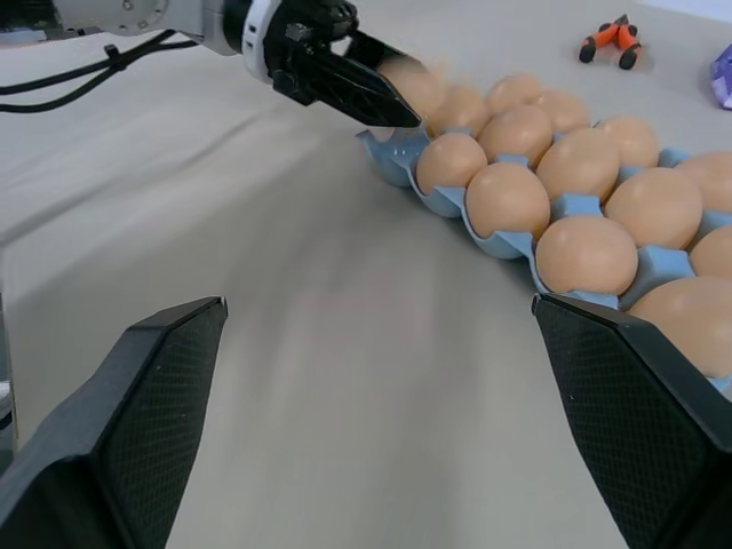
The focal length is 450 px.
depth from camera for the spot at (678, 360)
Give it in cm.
About 6.7 cm.
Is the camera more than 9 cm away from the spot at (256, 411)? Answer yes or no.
yes
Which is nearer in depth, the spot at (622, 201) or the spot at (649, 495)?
The spot at (649, 495), by the look of it.
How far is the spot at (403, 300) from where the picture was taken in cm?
Around 23.5 cm.
